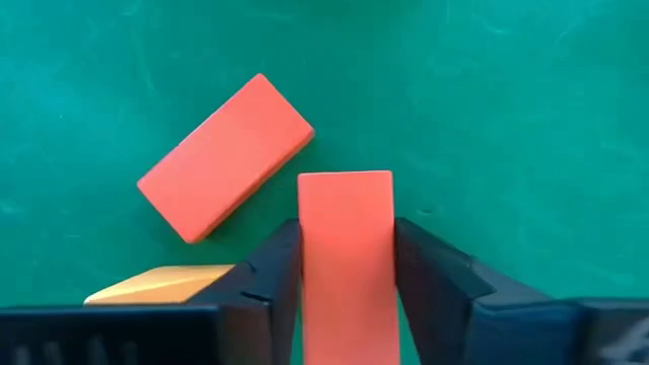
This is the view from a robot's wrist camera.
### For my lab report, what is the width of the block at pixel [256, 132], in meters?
approximately 0.029 m

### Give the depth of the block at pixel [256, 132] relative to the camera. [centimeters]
approximately 11.2 cm

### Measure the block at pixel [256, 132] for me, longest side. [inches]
approximately 2.2 in

